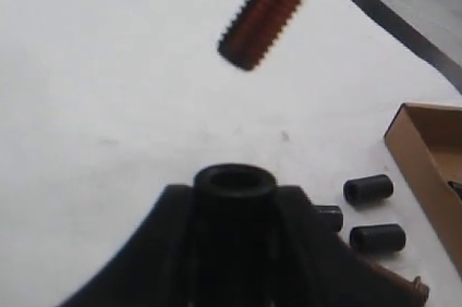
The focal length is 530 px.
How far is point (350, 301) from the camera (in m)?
0.07
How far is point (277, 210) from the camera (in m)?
0.11
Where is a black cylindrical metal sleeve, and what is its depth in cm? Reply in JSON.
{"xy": [380, 237], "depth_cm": 35.5}
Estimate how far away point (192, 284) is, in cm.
10.9
